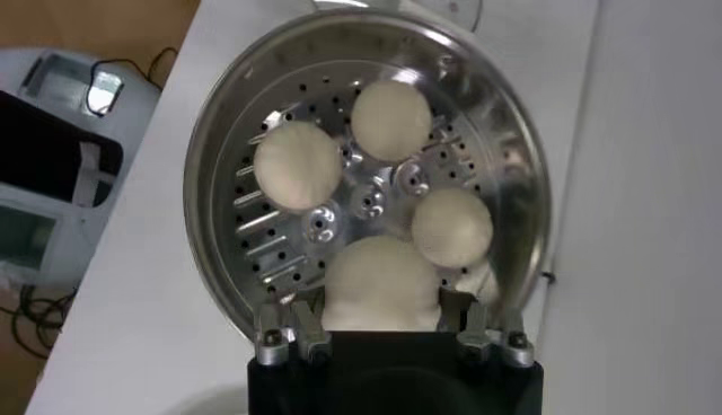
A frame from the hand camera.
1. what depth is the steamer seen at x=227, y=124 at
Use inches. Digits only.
12.3
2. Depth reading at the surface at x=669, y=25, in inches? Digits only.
19.7
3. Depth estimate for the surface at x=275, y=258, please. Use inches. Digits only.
13.0
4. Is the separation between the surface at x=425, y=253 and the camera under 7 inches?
No.
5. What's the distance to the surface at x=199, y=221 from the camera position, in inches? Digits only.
10.5
